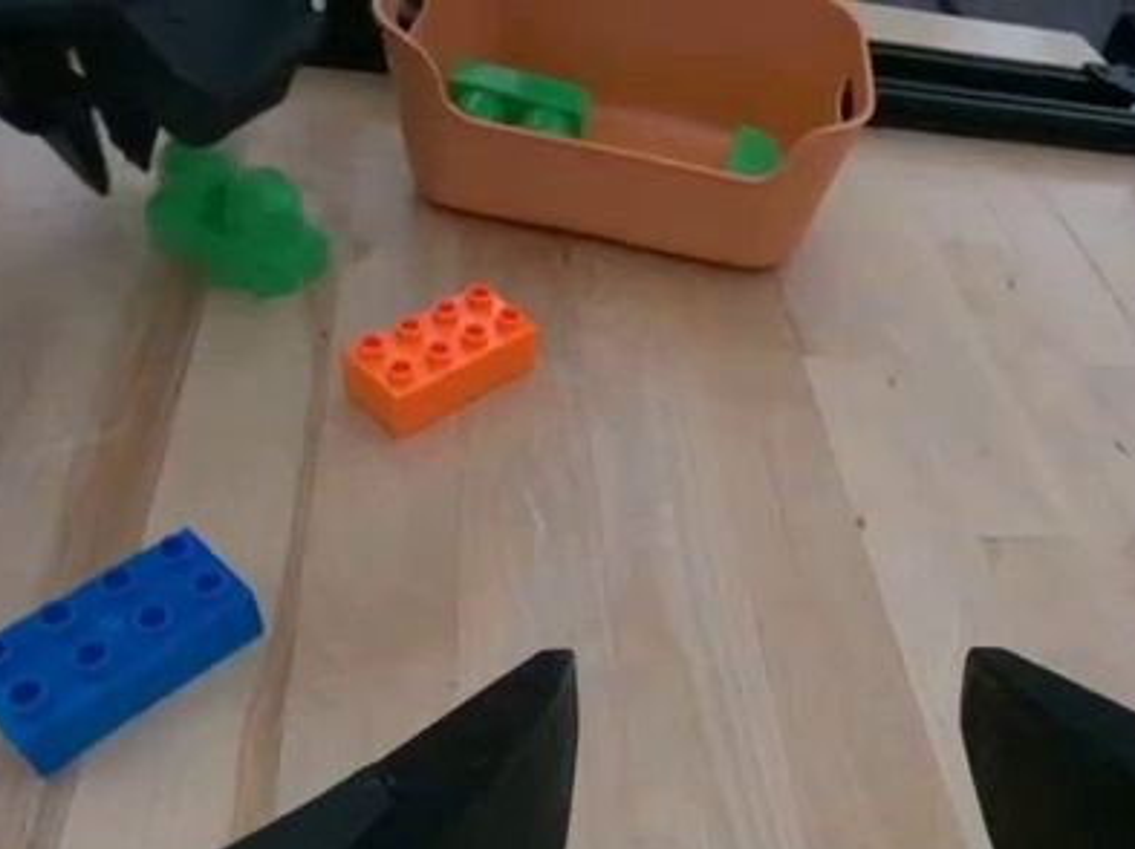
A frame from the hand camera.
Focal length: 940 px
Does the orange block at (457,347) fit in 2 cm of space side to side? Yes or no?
No
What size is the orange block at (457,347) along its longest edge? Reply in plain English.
Approximately 6.9 cm.
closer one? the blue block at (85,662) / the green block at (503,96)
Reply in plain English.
The blue block is the nearer one.
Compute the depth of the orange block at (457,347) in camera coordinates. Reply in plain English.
Roughly 33.1 cm.
